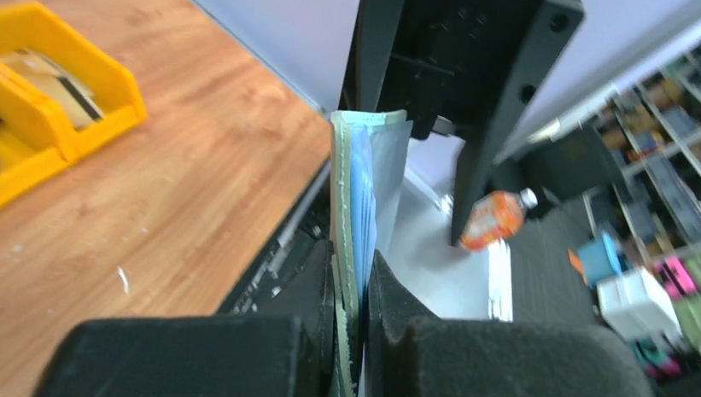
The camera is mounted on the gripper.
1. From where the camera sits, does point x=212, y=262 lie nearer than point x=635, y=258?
yep
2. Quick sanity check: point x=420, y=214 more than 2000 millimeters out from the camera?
nope
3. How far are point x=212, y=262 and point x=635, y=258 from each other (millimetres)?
4495
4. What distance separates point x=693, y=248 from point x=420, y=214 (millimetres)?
3938
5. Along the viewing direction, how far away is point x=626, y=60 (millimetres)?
682
